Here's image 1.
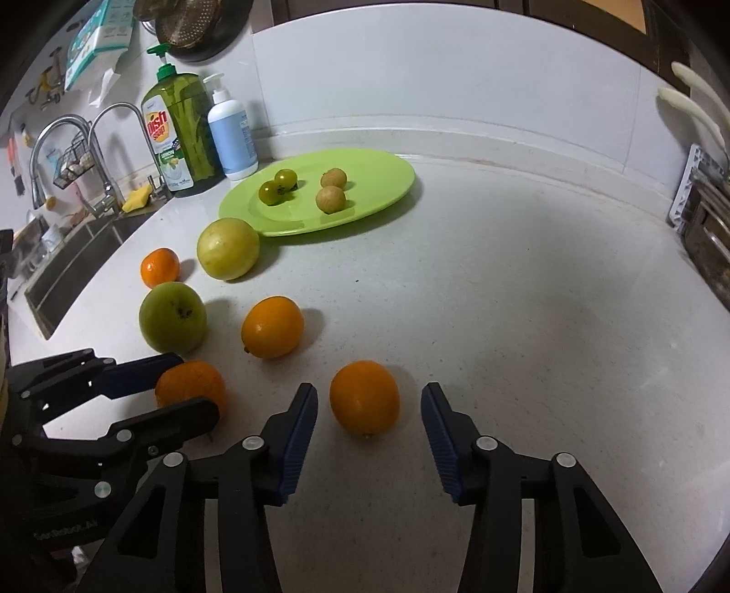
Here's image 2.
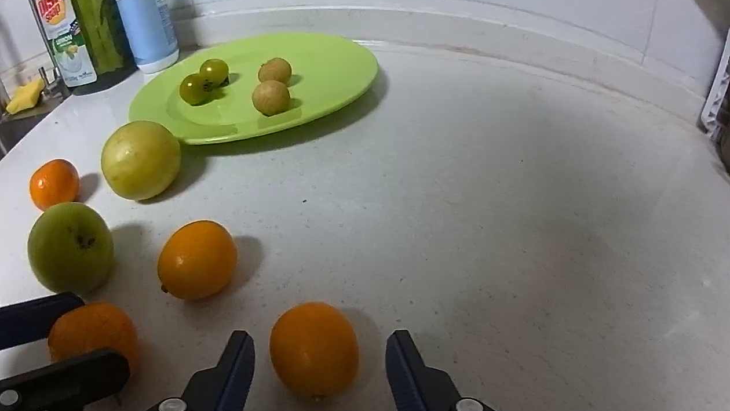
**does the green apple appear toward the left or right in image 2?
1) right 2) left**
2

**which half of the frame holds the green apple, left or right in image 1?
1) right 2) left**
2

